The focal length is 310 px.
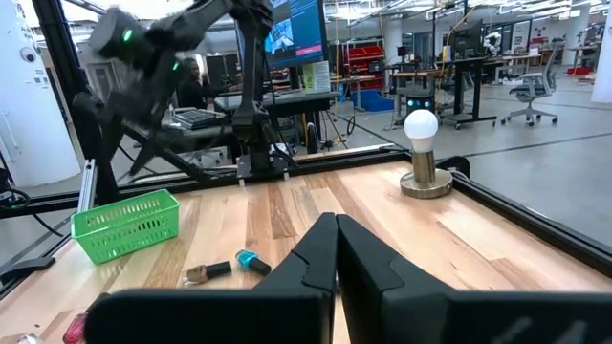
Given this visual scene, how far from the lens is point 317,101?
4.049 feet

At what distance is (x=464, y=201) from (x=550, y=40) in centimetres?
555.4

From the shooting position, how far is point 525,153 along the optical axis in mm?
3200

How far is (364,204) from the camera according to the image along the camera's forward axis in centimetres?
57.3

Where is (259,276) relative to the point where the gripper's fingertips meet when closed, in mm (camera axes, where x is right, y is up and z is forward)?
(-71, -117, 293)

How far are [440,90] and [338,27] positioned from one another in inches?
74.45

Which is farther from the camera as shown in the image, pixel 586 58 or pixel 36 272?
pixel 586 58

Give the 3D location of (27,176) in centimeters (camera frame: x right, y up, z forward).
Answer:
(-316.0, -4.1, 346.6)

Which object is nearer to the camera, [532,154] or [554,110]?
[532,154]

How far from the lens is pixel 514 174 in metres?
2.733

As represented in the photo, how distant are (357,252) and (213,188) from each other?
2.324 feet

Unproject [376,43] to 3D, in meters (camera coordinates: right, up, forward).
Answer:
(1.096, 2.029, 4.838)

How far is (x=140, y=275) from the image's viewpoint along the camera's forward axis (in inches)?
16.89

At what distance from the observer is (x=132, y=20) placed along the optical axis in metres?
0.448

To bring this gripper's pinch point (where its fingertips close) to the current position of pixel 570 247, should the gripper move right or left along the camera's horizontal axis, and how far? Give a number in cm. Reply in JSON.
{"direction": "right", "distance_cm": 31.5}

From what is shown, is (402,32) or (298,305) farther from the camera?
(402,32)

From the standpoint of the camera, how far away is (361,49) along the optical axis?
4.868 meters

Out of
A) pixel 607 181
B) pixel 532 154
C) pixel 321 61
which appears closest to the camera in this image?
pixel 321 61

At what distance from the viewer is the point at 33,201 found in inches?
28.62

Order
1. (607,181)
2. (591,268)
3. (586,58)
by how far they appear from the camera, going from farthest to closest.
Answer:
(586,58)
(607,181)
(591,268)

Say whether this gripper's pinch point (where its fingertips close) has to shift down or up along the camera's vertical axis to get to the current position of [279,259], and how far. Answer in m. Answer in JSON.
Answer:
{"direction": "down", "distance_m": 0.104}

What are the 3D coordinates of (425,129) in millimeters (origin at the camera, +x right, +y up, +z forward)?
(210, 77, 547)

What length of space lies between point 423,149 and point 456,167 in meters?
0.138

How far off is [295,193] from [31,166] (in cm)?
417.1

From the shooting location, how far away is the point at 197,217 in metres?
0.597

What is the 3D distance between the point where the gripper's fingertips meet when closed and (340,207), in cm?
47.0

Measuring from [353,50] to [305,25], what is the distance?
4159 mm
